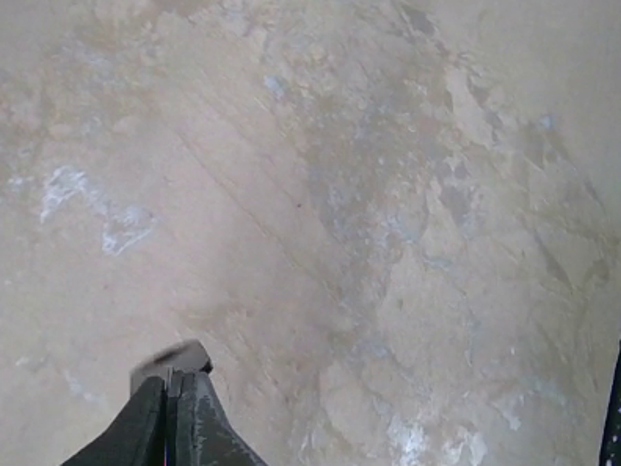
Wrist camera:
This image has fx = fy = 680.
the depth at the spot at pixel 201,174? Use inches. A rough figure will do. 13 in
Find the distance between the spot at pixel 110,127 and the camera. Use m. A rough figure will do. 0.34 m
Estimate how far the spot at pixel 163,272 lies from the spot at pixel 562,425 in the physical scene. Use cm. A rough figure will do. 20 cm
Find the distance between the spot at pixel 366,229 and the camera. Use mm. 348 mm
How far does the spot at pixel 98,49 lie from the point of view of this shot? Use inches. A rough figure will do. 14 in
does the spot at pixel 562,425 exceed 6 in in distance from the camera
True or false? true
